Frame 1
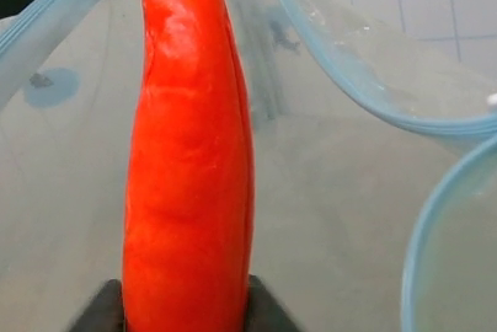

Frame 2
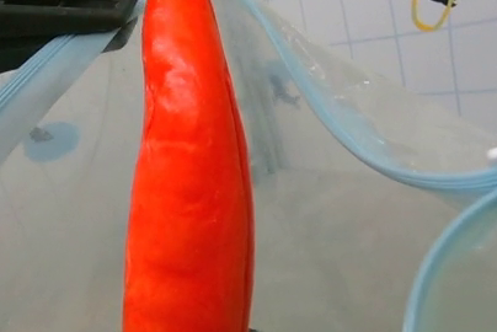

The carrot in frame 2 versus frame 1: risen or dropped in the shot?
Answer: dropped
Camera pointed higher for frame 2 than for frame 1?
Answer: yes
